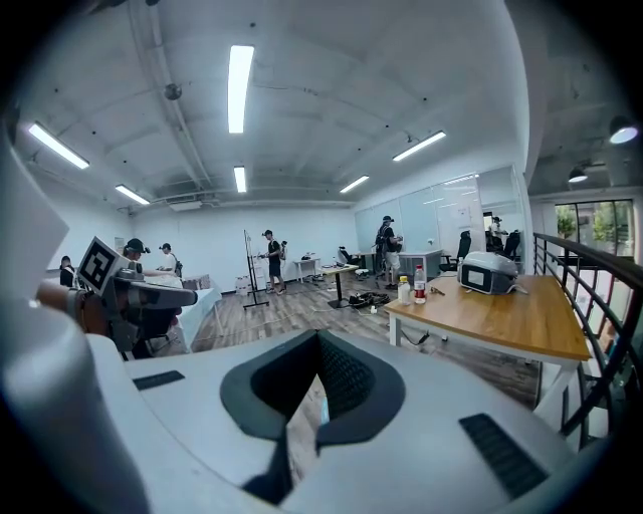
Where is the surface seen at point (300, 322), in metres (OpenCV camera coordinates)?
(-0.325, 1.103, 2.332)

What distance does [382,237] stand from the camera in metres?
3.420

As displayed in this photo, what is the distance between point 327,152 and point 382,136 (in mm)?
1571

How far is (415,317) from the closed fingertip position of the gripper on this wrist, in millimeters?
815

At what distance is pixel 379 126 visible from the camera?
283.9 cm

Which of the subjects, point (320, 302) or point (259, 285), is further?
point (259, 285)

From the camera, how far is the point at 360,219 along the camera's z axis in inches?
238.89

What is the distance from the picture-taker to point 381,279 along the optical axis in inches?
170.80

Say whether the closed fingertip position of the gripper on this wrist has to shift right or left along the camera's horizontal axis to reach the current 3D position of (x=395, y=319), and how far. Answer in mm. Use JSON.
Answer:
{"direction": "right", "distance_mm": 464}

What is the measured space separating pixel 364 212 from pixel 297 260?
3210 mm

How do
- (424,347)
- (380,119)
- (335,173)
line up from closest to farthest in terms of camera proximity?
1. (424,347)
2. (380,119)
3. (335,173)

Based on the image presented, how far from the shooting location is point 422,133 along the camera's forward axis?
263.9cm

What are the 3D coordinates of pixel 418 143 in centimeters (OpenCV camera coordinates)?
(186.8, -215.0, 221.4)

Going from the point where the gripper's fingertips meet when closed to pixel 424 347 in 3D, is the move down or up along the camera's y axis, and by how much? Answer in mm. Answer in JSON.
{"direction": "down", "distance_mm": 934}

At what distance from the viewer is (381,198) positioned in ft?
16.121

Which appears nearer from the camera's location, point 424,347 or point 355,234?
point 424,347

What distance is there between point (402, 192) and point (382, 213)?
1.028 meters

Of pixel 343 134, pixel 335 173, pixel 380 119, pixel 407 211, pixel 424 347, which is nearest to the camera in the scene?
pixel 424 347

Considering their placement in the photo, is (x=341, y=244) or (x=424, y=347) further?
(x=341, y=244)

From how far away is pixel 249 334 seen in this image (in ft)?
6.687

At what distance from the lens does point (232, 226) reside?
4621 mm

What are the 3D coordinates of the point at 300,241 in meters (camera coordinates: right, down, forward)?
(-0.731, -0.498, 5.488)

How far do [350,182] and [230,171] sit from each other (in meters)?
4.291

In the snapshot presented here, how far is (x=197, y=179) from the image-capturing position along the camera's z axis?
10.202 feet

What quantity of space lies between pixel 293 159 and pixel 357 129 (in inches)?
76.77

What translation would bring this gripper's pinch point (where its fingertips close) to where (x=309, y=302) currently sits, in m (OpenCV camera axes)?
(-0.231, 0.986, 3.100)

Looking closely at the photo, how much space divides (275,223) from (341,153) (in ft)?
10.285
